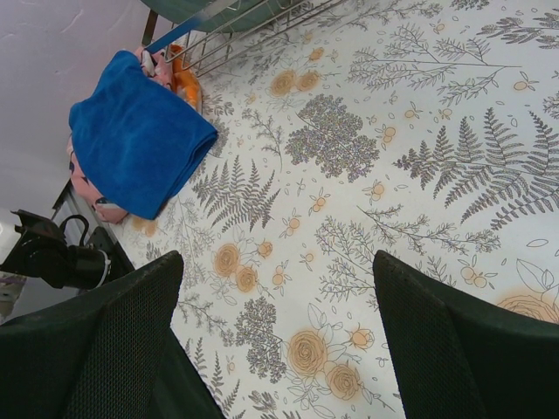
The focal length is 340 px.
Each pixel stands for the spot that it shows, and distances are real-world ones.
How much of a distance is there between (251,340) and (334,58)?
33.3 cm

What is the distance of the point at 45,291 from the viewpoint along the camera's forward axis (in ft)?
2.168

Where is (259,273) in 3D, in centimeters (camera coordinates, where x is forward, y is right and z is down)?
(37.0, -2.1, 6.5)

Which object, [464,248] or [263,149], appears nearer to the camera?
[464,248]

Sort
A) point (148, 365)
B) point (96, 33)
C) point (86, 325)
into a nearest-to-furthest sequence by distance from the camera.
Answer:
point (86, 325)
point (148, 365)
point (96, 33)

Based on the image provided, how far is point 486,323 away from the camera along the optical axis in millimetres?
71

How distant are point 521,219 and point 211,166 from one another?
0.362 m

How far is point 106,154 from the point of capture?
0.517 m

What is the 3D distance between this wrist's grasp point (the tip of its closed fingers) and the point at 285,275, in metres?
0.206

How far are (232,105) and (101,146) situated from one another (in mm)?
217

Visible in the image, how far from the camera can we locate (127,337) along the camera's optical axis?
0.314ft

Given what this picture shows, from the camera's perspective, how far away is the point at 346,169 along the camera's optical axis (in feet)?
1.143

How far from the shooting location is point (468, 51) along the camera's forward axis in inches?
12.25

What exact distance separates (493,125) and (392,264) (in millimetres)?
224

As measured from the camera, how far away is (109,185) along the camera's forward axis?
0.496 metres

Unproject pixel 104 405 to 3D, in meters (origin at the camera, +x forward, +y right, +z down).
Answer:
(0.084, -0.044, 0.048)

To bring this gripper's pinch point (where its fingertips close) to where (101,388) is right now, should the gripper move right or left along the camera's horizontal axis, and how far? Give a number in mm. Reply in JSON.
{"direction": "left", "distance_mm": 42}

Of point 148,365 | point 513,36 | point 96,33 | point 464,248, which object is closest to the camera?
point 148,365

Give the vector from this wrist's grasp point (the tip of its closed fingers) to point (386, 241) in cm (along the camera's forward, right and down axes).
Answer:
(15.1, 9.5, 0.5)

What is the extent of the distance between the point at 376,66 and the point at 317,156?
0.378 feet

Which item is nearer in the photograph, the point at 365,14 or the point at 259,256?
the point at 259,256

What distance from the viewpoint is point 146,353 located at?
0.109 m

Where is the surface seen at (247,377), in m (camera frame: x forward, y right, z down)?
(0.338, -0.032, 0.163)

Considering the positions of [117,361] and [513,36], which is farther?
[513,36]

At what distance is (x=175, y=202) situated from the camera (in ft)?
1.640

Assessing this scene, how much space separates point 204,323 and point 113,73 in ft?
1.389

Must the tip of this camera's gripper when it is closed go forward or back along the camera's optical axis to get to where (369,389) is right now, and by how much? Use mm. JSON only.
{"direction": "forward", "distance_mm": 121}
